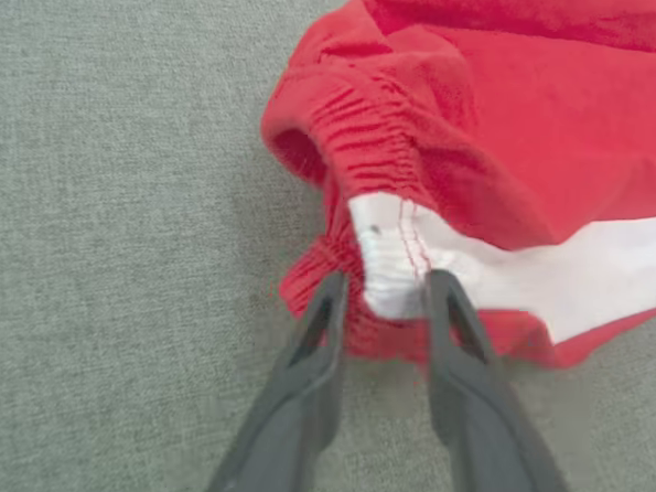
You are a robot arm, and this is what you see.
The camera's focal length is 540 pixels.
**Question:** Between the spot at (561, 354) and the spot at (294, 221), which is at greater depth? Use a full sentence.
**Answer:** Looking at the spot at (561, 354) and the spot at (294, 221), the one further back is the spot at (294, 221).

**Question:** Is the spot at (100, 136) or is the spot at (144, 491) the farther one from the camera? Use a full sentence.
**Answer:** Measured from the camera, the farther of the spot at (100, 136) and the spot at (144, 491) is the spot at (100, 136).

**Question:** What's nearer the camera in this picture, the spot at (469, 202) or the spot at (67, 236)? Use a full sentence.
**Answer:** Of the spot at (469, 202) and the spot at (67, 236), the lower depth value goes to the spot at (469, 202).

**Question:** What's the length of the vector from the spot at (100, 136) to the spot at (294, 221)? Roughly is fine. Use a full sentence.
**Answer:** The spot at (294, 221) lies at a distance from the spot at (100, 136) of about 7 cm.

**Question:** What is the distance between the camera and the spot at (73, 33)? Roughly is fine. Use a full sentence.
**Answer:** Along the camera's viewing axis, the spot at (73, 33) is 21 cm out.

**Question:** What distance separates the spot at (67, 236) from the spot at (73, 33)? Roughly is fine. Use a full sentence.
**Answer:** The segment joining the spot at (67, 236) and the spot at (73, 33) has a length of 9 cm.

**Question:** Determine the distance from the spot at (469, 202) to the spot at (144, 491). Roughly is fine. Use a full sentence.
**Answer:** As the crow flies, the spot at (469, 202) to the spot at (144, 491) is 11 cm.

